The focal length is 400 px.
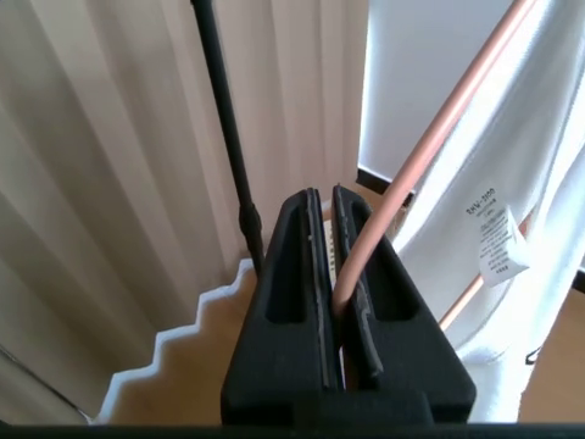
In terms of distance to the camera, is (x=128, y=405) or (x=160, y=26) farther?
(x=128, y=405)

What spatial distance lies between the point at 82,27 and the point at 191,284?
84.1cm

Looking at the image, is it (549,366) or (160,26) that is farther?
(549,366)

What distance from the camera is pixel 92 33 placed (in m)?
0.745

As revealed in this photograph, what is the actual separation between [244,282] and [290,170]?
0.497 m

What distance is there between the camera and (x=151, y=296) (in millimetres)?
1226

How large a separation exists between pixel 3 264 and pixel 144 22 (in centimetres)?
58.3

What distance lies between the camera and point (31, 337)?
3.133ft

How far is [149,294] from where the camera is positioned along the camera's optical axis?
1.214 metres

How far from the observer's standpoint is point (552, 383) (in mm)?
1196

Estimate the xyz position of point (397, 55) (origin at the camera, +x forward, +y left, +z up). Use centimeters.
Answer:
(155.0, -41.4, 64.5)

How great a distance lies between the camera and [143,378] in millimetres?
1367

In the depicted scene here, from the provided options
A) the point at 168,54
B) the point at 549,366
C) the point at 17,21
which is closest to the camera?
the point at 17,21

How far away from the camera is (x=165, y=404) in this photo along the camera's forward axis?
1295 millimetres

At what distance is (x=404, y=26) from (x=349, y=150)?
0.505 m

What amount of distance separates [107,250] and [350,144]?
3.361 feet

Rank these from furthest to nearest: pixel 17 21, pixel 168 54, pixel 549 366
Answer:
pixel 549 366
pixel 168 54
pixel 17 21

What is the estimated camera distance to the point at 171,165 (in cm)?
102.5

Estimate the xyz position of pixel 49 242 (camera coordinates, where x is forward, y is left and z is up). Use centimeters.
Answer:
(89.0, 54.9, -5.1)

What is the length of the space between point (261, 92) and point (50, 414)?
107.8cm

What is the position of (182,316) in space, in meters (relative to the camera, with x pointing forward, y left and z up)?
(1.385, 0.386, -0.339)

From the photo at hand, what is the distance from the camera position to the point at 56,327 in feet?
3.301
